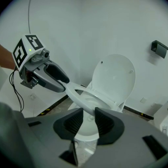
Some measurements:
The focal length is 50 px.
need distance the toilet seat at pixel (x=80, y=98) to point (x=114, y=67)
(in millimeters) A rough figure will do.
370 mm
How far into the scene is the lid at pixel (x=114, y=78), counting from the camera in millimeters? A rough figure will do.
366 mm
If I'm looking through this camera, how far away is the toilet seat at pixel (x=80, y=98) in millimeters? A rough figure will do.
140 mm
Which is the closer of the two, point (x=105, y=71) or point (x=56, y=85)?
point (x=56, y=85)
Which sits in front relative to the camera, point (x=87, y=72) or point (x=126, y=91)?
point (x=126, y=91)
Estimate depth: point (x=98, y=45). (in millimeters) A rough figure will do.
570 mm
